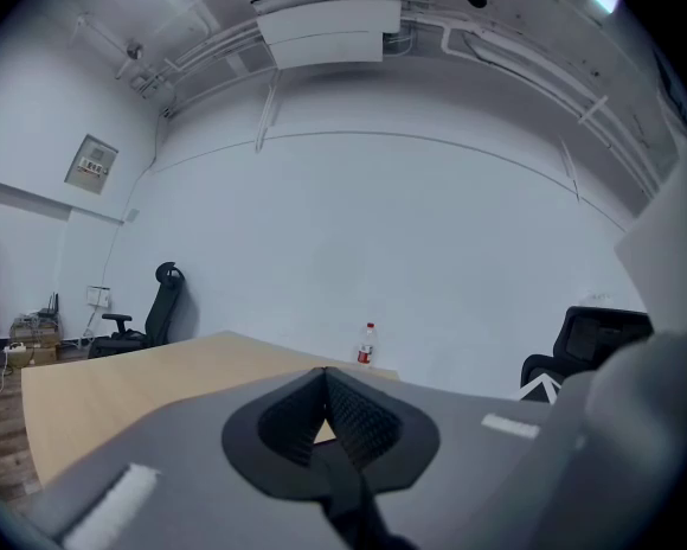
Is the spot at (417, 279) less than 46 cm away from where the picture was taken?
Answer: No
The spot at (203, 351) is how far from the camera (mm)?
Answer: It's 601 mm away.
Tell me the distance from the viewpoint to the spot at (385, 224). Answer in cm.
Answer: Somewhere near 94.7 cm.
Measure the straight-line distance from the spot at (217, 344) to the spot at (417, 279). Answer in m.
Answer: About 1.064 m, straight-line.
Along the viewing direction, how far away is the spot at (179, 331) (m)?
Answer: Maybe 0.995 m.
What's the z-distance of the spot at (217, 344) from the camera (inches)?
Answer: Approximately 28.2 in.
